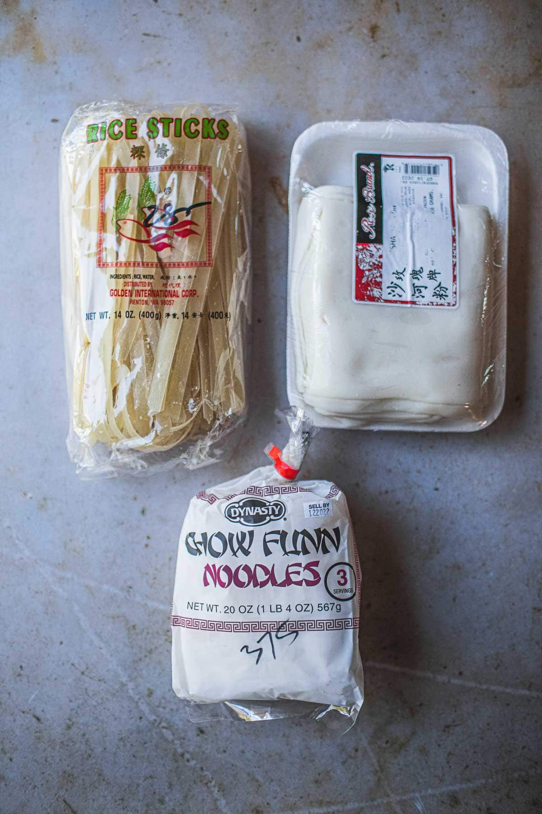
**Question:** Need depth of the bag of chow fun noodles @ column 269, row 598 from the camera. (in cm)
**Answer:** 50.8 cm

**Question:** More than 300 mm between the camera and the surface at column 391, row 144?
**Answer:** Yep

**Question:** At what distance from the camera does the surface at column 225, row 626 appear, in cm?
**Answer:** 50.6 cm

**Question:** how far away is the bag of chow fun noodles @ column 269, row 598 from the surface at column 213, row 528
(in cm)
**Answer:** 6.4 cm

